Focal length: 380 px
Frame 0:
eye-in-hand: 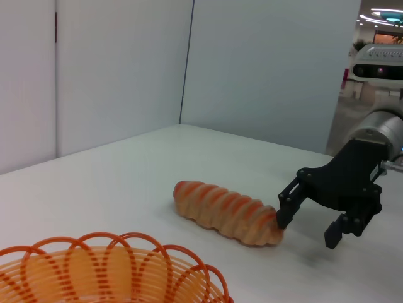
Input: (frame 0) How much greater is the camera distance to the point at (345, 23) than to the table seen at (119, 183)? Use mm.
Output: About 204 mm.
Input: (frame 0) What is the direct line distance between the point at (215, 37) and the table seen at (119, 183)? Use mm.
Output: About 430 mm.
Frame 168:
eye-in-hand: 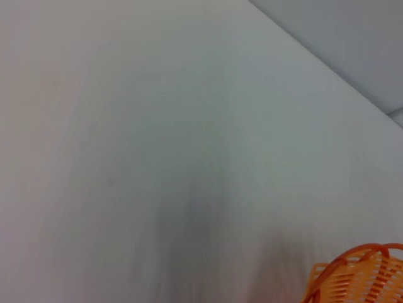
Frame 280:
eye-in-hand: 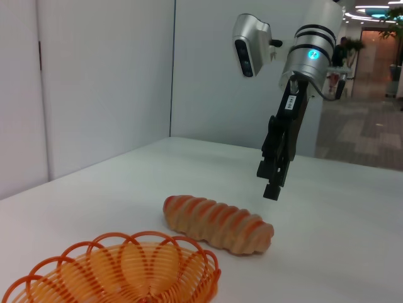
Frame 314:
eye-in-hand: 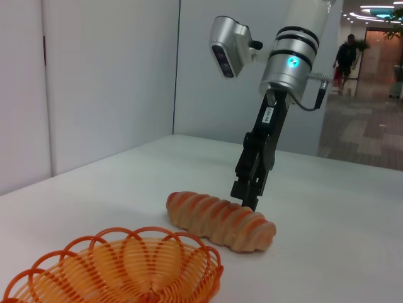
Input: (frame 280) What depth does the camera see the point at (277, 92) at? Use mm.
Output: About 798 mm.
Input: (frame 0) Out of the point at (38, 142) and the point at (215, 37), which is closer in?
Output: The point at (38, 142).
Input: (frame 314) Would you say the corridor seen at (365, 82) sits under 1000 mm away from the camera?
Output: No.
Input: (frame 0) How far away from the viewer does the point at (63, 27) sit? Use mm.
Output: About 527 mm.
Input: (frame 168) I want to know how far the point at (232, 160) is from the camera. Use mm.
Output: About 259 mm.
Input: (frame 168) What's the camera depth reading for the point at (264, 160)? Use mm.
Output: About 285 mm.
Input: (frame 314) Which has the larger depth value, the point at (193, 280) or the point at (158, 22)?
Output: The point at (158, 22).
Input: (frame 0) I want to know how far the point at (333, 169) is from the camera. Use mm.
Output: About 369 mm.
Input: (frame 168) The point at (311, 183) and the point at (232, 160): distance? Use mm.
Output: About 95 mm.
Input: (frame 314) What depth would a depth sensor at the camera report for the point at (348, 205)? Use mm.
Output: About 549 mm.
